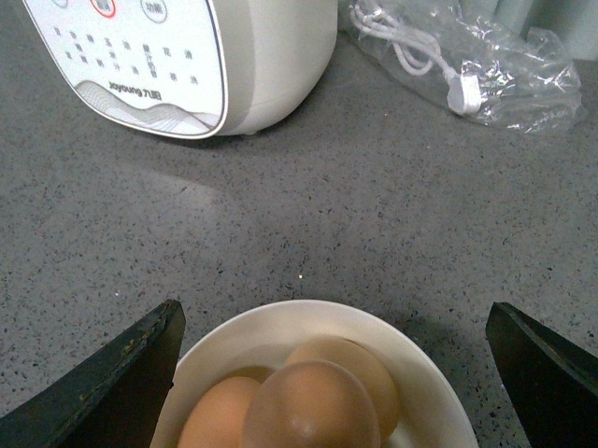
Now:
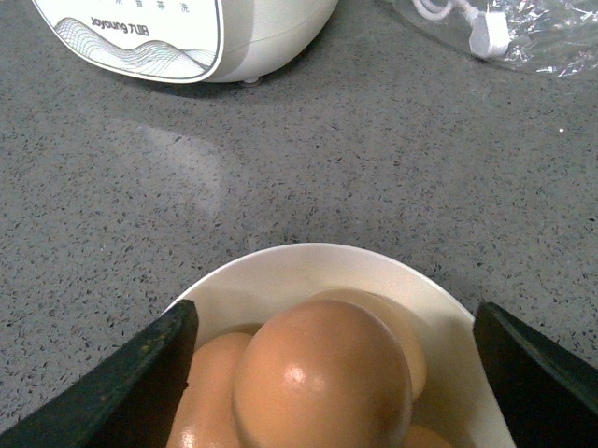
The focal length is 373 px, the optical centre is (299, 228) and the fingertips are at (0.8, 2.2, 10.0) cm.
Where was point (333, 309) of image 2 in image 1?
[320, 372]
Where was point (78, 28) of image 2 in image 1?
[96, 89]
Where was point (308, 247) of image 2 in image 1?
[299, 303]
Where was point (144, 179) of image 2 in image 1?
[154, 227]
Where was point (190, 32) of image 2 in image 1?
[197, 98]
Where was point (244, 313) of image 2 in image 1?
[243, 357]
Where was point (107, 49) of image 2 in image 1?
[122, 107]
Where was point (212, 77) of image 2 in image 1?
[216, 133]
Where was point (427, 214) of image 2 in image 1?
[406, 262]
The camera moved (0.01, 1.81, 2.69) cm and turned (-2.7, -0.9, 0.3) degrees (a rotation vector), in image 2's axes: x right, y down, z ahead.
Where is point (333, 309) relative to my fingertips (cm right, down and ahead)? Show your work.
Match in image 1: (320, 372)
Lens distortion: small
Corrected for the turn = (320, 372) rotated by (2.7, 0.9, -0.3) degrees = (326, 352)
Disparity in y = 352 - 309 = 43 px
Pixels from centre = 352 - 228 = 124 px
Depth = (focal length * move down - pixels from centre * move ahead) / disparity = (373 * 1.81 - 124 * 2.69) / 43 = (675.13 - 333.56) / 43 = 341.57 / 43 = 7.9 cm
Right of the camera = (x - centre x) * depth / focal length = (333 - 299) * 7.9 / 373 = 0.7 cm
Down from the camera = (y - centre y) * depth / focal length = (309 - 228) * 7.9 / 373 = 1.7 cm
From the fingertips = (right, down, depth) - fingertips = (0.7, 1.7, 7.9) - (0.8, 2.2, 10.0) = (-0.1, -0.5, -2.1) cm
Between the fingers? maybe
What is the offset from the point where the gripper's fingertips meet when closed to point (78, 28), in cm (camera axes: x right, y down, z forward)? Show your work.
Match in image 1: (96, 89)
Lens distortion: small
Corrected for the turn = (96, 89) rotated by (2.7, 0.9, -0.3) degrees = (99, 71)
Disparity in y = 71 - 28 = 43 px
Pixels from centre = 71 - 228 = -157 px
Depth = (focal length * move down - pixels from centre * move ahead) / disparity = (373 * 1.81 - (-157) * 2.69) / 43 = (675.13 - (-422.33)) / 43 = 1097.46 / 43 = 25.5 cm
Right of the camera ≈ -15.3 cm
Down from the camera ≈ -13.9 cm
From the fingertips = (right, down, depth) - fingertips = (-15.3, -13.9, 25.5) - (0.8, 2.2, 10.0) = (-16.1, -16.1, 15.5) cm
Between the fingers? no
